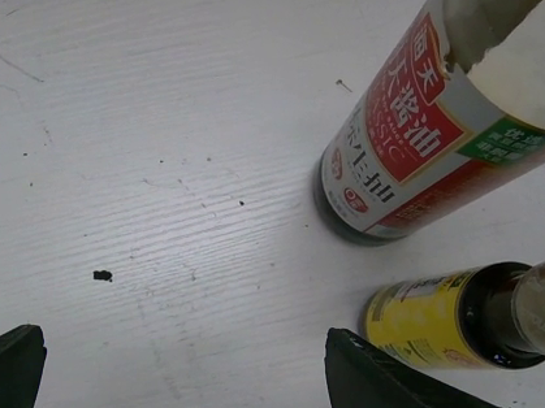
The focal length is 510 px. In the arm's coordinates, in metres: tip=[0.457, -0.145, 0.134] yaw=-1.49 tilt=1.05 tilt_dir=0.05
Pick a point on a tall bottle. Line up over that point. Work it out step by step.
Tall bottle: pixel (505, 74)
Going straight down, the gripper lands at: (181, 351)
Error right in the picture ~ 0.080 m
Error up in the picture ~ 0.063 m
Picture right, in the arm's axes = (cos(yaw), sin(yaw)) = (cos(-1.49), sin(-1.49)) = (0.081, -0.997)
Picture up, in the arm's axes = (-sin(yaw), cos(yaw)) = (0.997, 0.081)
Move = error right * picture right + error up * picture up = 0.080 * (0.081, -0.997) + 0.063 * (0.997, 0.081) = (0.069, -0.075) m
Goal = tip + move = (0.457, -0.145) + (0.069, -0.075) = (0.526, -0.220) m
Distance to move = sqrt(0.069**2 + (-0.075)**2) = 0.102 m
Lined up already (within 0.02 m)? 0.102 >= 0.02, so no
